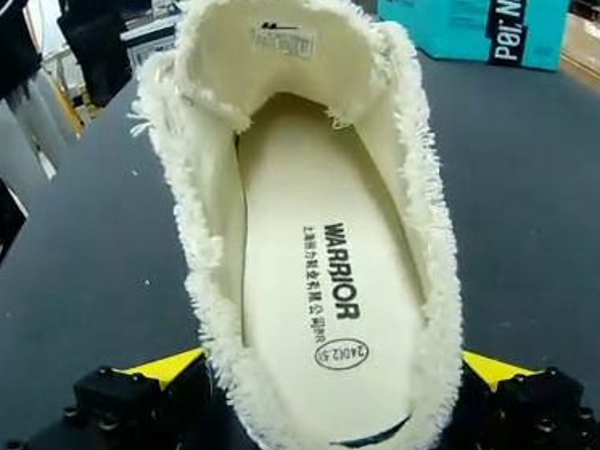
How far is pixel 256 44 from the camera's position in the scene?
4.67 inches

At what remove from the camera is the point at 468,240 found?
16.3 centimetres

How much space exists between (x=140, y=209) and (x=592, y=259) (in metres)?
0.285

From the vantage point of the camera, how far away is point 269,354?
95 mm

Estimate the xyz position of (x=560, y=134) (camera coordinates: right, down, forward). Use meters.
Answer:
(0.242, -0.086, 0.239)

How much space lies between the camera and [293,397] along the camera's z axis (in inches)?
3.46

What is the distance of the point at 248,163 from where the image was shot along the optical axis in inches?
6.07

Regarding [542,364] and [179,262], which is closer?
[542,364]

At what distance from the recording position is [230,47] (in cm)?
11.4

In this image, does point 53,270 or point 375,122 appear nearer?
point 375,122

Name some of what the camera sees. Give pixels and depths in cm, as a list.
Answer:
- insole (311, 267): 12.2 cm

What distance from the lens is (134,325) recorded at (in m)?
0.146

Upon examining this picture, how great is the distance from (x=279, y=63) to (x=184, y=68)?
0.161ft

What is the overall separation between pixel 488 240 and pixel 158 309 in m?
0.174

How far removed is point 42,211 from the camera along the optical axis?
0.757 ft

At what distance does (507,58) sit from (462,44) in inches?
3.08

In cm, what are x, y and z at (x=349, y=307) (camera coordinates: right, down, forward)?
(1.6, 2.7, 10.8)

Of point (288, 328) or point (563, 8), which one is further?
point (563, 8)
